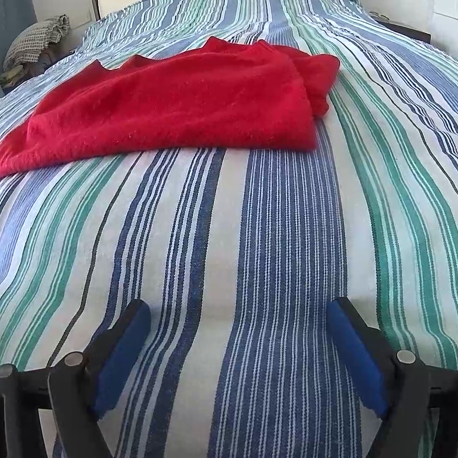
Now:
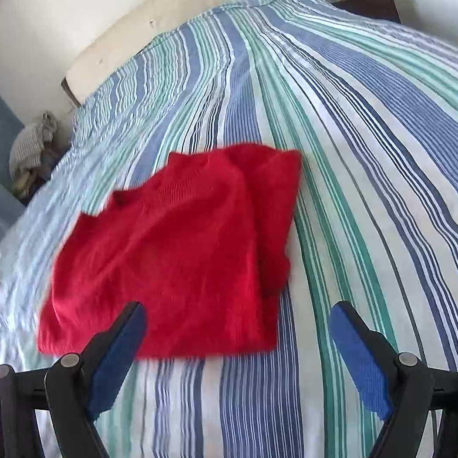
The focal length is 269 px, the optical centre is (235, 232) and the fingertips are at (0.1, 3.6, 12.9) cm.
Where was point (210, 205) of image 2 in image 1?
[251, 64]
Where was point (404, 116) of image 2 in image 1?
[426, 76]
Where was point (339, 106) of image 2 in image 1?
[374, 56]
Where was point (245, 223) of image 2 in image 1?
[289, 74]
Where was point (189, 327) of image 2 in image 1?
[215, 121]
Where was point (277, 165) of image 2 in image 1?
[319, 59]
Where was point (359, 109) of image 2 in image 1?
[391, 61]
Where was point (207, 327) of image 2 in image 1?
[237, 119]
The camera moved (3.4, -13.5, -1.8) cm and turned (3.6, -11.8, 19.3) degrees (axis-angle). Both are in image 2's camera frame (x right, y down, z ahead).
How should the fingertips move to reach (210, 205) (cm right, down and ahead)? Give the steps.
Same point in image 1: (251, 64)
Lens distortion: too large to triangulate
Estimated depth: about 26.5 cm
Right of the camera = (x - centre x) * depth / focal length = (210 - 235) * 26.5 / 269 = -2.5 cm
Down from the camera = (y - centre y) * depth / focal length = (205 - 232) * 26.5 / 269 = -2.7 cm
From the fingertips = (right, down, depth) - fingertips = (-2.5, -2.7, 26.5) - (0.1, 3.6, 12.9) = (-2.6, -6.3, 13.6) cm
Between the fingers? no
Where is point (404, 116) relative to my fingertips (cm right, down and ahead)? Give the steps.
Same point in image 1: (426, 76)
Lens distortion: too large to triangulate
Estimated depth: about 21.2 cm
Right of the camera: about 16.9 cm
Down from the camera: about -11.6 cm
From the fingertips = (right, down, depth) - fingertips = (16.9, -11.6, 21.2) - (0.1, 3.6, 12.9) = (16.8, -15.2, 8.3) cm
Between the fingers? no
